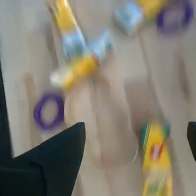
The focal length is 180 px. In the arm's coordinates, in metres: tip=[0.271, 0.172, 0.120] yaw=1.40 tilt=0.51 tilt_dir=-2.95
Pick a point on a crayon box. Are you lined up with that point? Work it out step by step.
Crayon box: at (155, 158)
Spot straight below the gripper: (150, 122)
Error right in the image ≈ 0.005 m
Error up in the image ≈ -0.043 m
Image right, in the arm's axes = (cos(yaw), sin(yaw)) = (cos(1.40), sin(1.40)) = (0.170, 0.985)
Image up, in the arm's axes = (-sin(yaw), cos(yaw)) = (-0.985, 0.170)
Move = error right * image right + error up * image up = 0.005 * (0.170, 0.985) + (-0.043) * (-0.985, 0.170) = (0.043, -0.002) m
New position = tip + move = (0.271, 0.172) + (0.043, -0.002) = (0.314, 0.170) m
Distance to move = sqrt(0.043^2 + (-0.002)^2) = 0.043 m
Lined up (within 0.02 m)? 0.043 >= 0.02, so no
